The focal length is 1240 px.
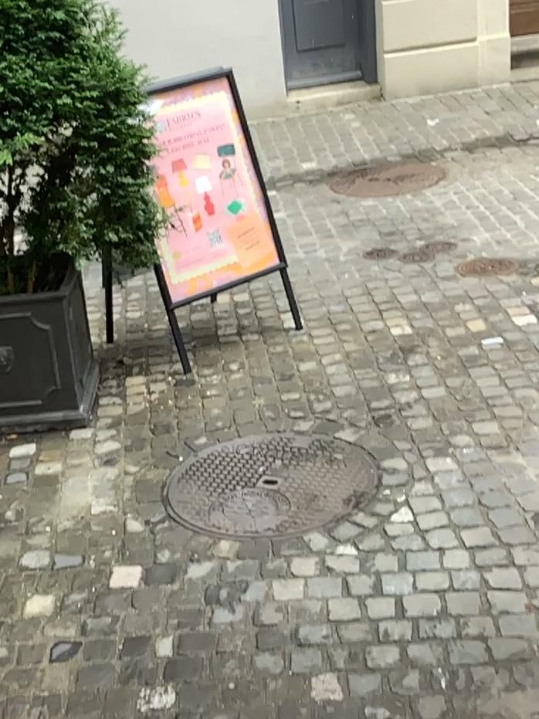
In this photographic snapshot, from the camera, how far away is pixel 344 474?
160 inches

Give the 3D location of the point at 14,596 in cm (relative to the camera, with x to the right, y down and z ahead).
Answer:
(-73, 68, 357)

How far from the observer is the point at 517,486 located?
3875 mm

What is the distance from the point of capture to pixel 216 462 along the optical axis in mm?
4223

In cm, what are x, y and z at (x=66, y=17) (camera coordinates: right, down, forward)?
(-71, -120, 427)

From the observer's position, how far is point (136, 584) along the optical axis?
3.57 m

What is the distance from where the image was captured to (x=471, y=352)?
4.81 m

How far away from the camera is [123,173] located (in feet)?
15.1

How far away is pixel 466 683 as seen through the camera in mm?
3084

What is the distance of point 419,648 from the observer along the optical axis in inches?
126

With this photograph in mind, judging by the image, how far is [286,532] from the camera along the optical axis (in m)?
3.77
